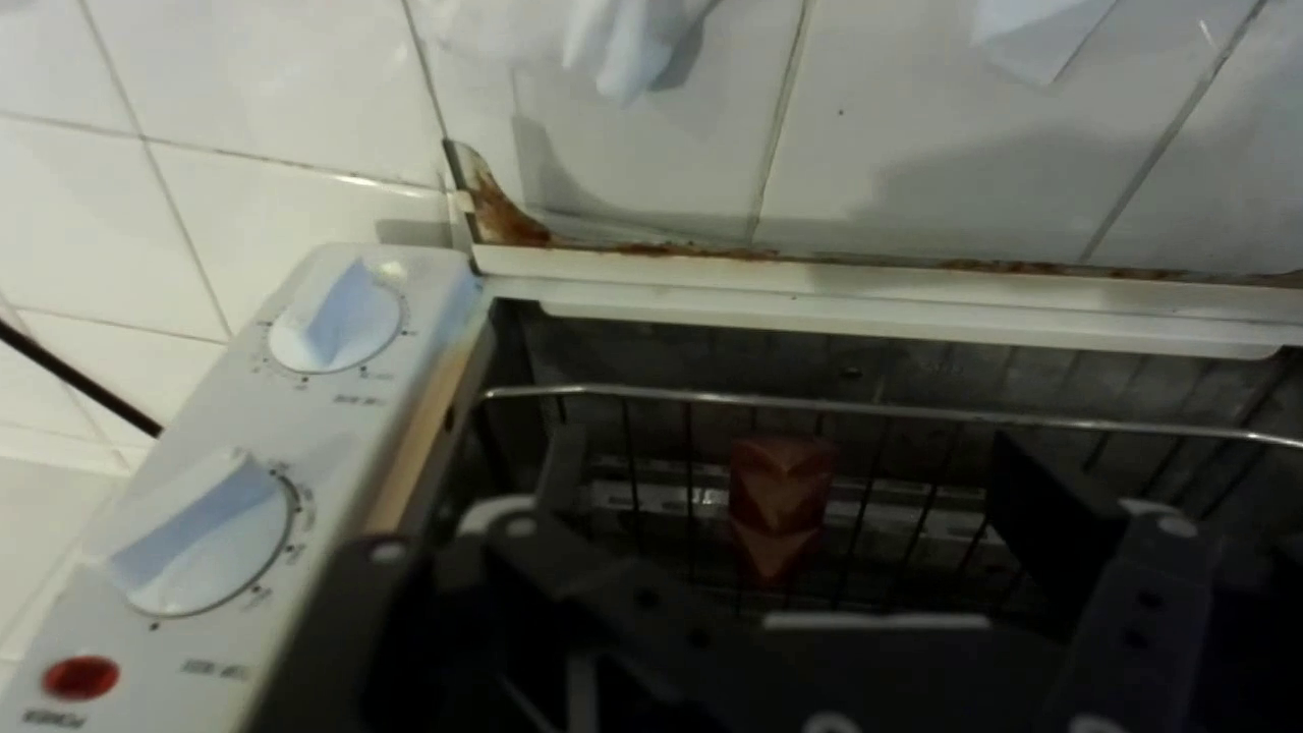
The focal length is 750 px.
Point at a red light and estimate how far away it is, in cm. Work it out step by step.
Position in the image: (82, 678)
Edges: (42, 678), (118, 678)
Size in the image = 118 - 42 = 76 px
Actual size: about 1.7 cm
Depth = focal length * actual size / size in the image = 750 * 1.7 / 76 = 16.8 cm
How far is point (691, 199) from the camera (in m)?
0.254
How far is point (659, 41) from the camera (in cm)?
19.6
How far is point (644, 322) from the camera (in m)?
0.272
